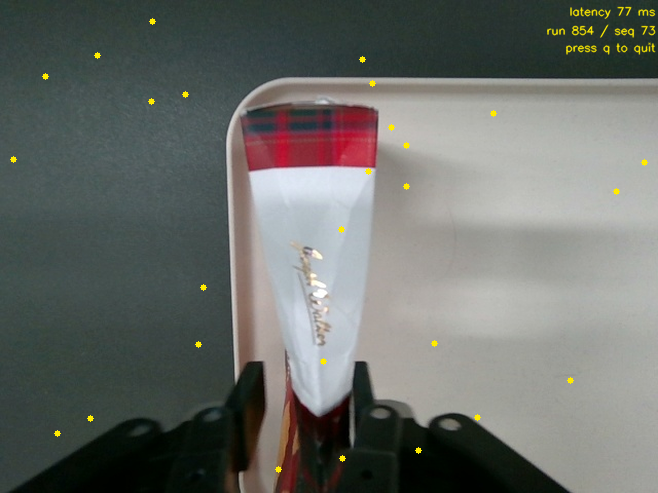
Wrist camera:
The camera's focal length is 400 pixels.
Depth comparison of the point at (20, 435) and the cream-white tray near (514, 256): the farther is the point at (20, 435).
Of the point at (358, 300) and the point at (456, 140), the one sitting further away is the point at (456, 140).
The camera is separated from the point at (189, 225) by 22.6 cm.
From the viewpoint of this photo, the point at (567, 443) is 23.6 cm away.
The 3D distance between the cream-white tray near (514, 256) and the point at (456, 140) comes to 7.1 cm.
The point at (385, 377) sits 23.4 cm from the camera.
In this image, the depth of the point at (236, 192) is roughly 21.6 cm.
